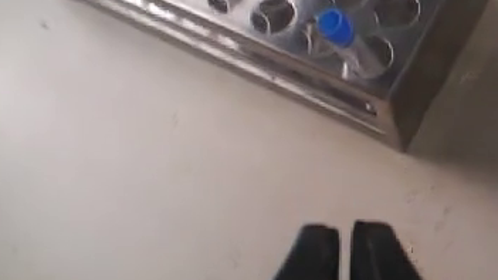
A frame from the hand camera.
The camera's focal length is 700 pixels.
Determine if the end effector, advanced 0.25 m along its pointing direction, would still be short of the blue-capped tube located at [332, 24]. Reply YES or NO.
NO
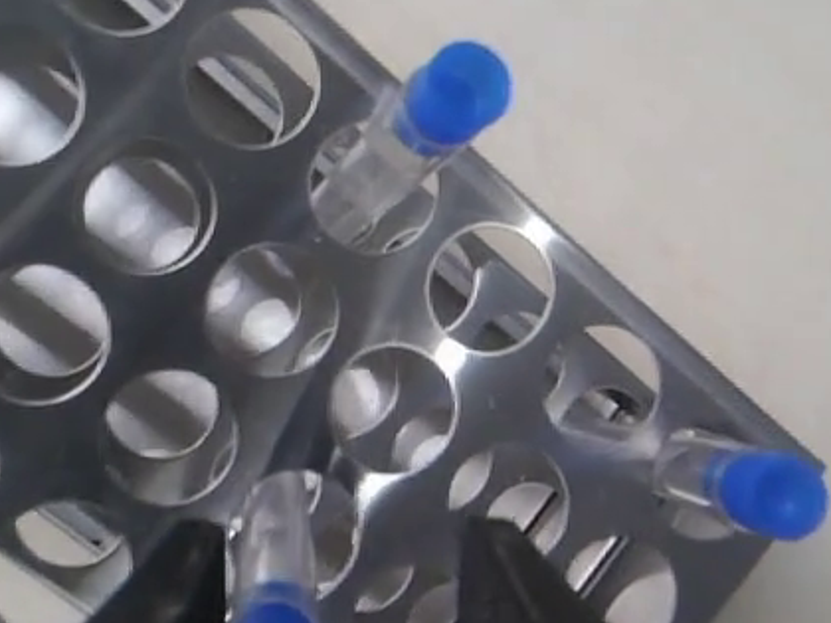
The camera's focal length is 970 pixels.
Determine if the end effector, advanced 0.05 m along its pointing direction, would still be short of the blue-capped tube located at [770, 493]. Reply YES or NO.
NO
